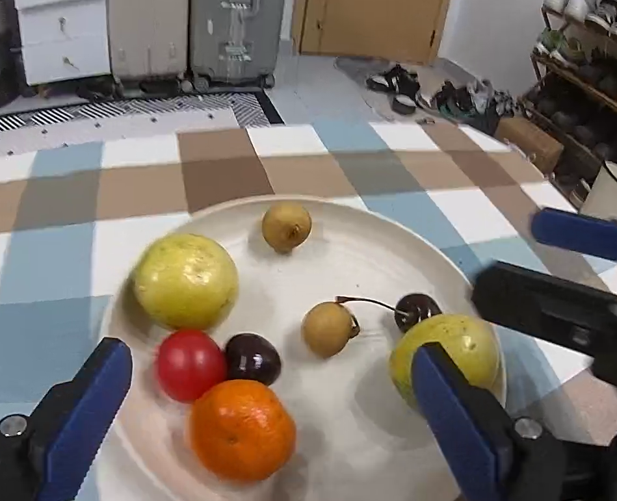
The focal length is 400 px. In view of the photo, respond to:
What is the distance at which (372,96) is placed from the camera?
72.02 inches

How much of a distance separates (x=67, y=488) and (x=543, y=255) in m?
0.381

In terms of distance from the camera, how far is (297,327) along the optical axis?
0.752 feet

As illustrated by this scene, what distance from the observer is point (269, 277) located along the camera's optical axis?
25.0cm

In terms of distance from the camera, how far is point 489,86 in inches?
74.16

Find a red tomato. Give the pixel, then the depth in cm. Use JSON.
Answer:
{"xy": [191, 365], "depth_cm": 16.8}

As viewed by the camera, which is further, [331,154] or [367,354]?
[331,154]

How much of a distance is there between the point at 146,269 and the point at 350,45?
2.445 m

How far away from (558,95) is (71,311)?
195.2 centimetres

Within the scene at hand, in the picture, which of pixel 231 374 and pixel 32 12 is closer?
pixel 231 374

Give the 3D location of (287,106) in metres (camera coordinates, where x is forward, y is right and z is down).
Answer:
(1.621, -0.082, -0.611)

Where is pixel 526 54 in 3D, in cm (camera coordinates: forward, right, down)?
(179.3, 124.6, -105.9)

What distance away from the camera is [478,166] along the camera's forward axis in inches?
16.78

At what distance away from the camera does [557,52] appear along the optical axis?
1.305 metres

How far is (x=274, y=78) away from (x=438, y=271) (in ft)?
5.528

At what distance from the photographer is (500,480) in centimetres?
6.2

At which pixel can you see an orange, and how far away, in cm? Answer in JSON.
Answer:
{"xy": [243, 430], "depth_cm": 14.7}

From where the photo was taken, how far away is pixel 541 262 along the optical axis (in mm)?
320

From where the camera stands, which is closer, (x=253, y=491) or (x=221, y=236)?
(x=253, y=491)
